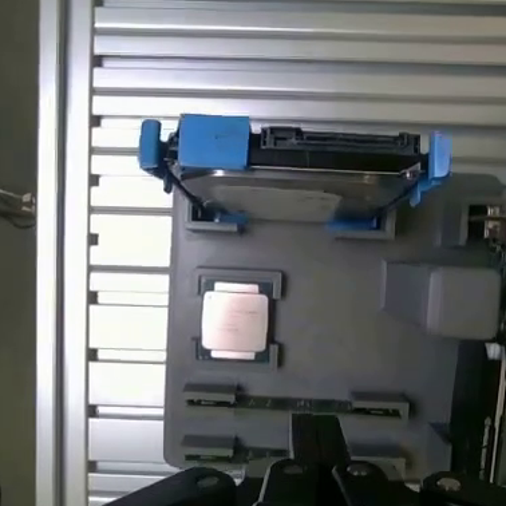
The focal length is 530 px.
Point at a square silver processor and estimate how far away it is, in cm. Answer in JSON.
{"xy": [236, 312], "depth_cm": 33.8}
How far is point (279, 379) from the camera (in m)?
0.35
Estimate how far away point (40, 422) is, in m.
0.37
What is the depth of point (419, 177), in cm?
20.7
